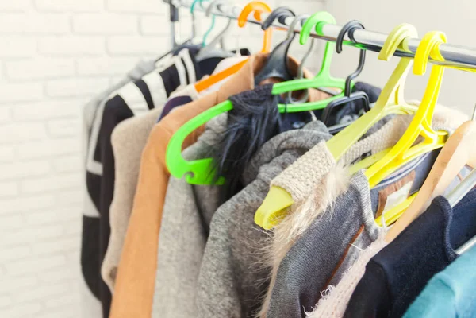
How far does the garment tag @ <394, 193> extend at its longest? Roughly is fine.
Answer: About 7 centimetres.
